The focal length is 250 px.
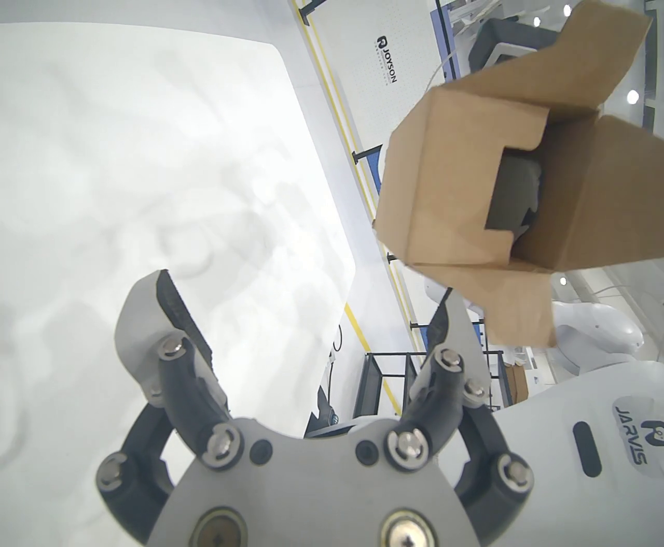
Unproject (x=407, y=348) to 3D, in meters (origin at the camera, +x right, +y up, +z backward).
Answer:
(1.357, -1.059, -3.682)

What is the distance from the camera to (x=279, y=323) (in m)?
0.411

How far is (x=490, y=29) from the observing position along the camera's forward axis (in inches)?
6.04

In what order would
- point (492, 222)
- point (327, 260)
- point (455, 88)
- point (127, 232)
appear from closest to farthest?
point (455, 88), point (492, 222), point (127, 232), point (327, 260)

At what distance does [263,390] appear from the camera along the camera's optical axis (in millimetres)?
357

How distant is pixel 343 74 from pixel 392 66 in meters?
0.480

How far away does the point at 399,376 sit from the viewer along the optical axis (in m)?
2.537

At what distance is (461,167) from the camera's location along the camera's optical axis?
110 millimetres

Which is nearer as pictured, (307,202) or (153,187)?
(153,187)

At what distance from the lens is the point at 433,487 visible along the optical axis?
0.050 m

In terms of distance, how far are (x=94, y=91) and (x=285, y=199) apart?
0.304m

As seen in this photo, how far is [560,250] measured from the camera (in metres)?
0.116

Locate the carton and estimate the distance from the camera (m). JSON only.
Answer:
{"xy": [456, 182], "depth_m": 0.113}

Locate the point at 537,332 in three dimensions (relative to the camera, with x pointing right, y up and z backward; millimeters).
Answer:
(115, -29, -123)

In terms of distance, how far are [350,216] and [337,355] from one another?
140.8cm

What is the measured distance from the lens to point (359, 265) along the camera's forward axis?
2.573 m

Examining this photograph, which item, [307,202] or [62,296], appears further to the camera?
[307,202]
